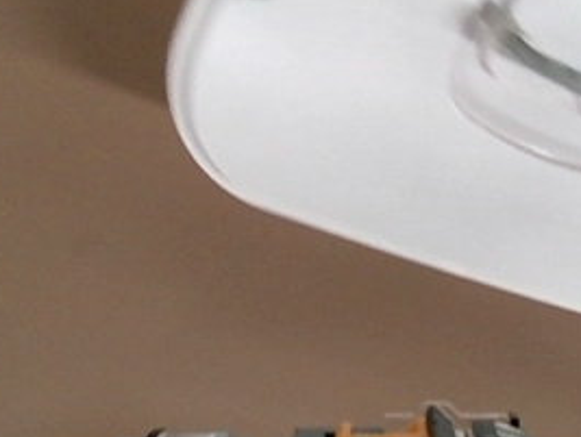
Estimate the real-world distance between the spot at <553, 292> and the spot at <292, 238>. 7.7 inches
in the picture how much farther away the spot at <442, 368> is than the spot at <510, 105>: 11.0 inches
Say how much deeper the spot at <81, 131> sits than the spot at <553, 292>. 3.4 inches
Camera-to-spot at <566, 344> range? 25.5 inches
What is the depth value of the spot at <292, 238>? 22.1 inches
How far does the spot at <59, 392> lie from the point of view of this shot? 23.5 inches
